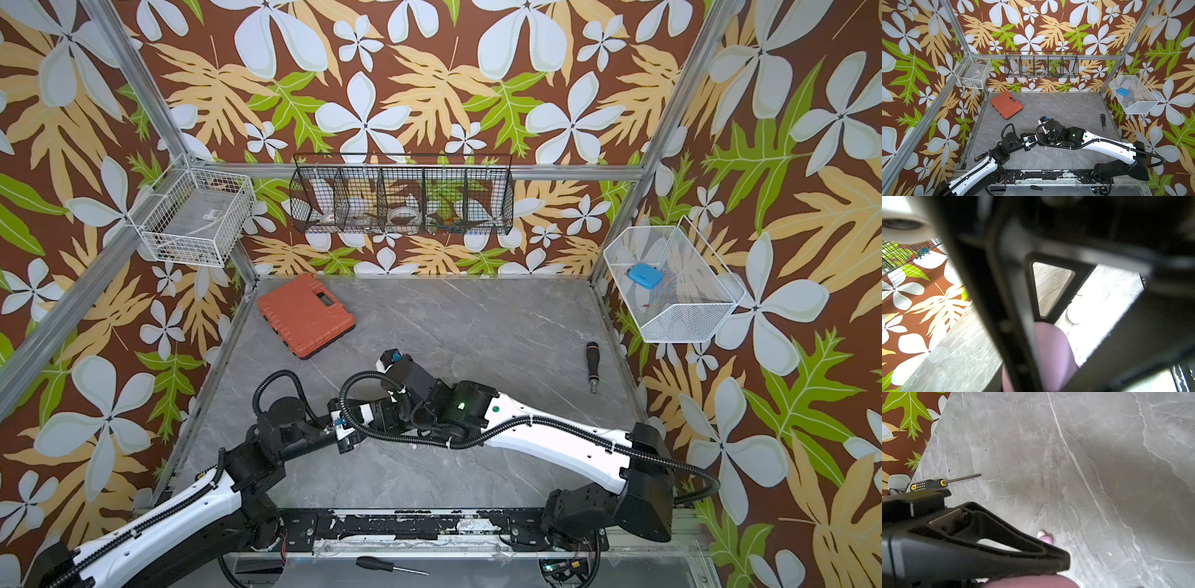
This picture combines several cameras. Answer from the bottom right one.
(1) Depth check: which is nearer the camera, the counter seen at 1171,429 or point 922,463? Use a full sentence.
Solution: For the counter seen at 1171,429 versus point 922,463, closer to the camera is the counter seen at 1171,429.
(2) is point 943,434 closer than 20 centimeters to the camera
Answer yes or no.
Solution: No.
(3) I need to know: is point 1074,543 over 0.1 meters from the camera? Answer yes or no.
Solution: Yes.
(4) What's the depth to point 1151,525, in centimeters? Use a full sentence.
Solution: The distance between the lens and point 1151,525 is 25.5 centimeters.
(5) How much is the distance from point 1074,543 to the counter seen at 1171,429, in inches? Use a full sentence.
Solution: The segment joining point 1074,543 and the counter seen at 1171,429 has a length of 7.4 inches.
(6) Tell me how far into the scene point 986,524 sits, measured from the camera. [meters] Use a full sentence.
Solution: The camera sees point 986,524 at a depth of 0.131 meters.
